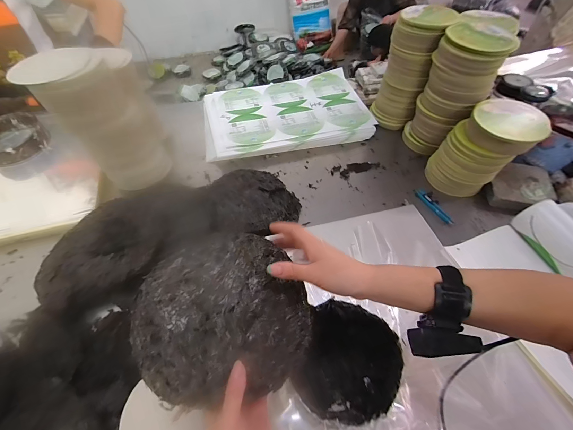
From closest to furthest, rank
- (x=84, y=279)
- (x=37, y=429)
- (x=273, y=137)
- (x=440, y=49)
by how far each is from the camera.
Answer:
1. (x=37, y=429)
2. (x=84, y=279)
3. (x=440, y=49)
4. (x=273, y=137)

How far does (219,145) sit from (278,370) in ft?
2.175

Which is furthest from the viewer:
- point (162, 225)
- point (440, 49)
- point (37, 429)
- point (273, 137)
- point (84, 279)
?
point (273, 137)

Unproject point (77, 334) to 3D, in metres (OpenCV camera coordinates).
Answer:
(-0.384, 0.219, 0.507)

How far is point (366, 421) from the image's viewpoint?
15.52 inches

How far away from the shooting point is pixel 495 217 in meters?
0.686

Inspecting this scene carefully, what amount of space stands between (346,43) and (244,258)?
8.492 feet

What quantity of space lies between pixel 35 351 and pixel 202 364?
15.44 inches

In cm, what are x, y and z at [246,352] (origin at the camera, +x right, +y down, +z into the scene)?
(-4.6, 15.9, 32.0)

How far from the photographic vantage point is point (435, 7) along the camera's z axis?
713 mm

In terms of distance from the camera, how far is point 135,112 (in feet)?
2.236

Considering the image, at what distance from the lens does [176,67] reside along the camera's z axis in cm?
234.2

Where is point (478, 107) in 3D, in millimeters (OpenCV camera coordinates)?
(435, -245, 626)

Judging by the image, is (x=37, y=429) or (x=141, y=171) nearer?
(x=37, y=429)

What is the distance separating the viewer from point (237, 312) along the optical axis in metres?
0.337

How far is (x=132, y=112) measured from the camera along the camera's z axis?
673 mm

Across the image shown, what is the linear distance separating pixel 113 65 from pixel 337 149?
61.8 centimetres

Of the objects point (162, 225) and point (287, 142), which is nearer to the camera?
point (162, 225)

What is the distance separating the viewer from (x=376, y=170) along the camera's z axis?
79.1 cm

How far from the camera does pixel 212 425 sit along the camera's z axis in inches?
11.19

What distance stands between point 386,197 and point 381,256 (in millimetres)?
234

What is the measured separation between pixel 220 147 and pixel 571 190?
916 mm

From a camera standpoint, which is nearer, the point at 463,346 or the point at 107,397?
the point at 463,346
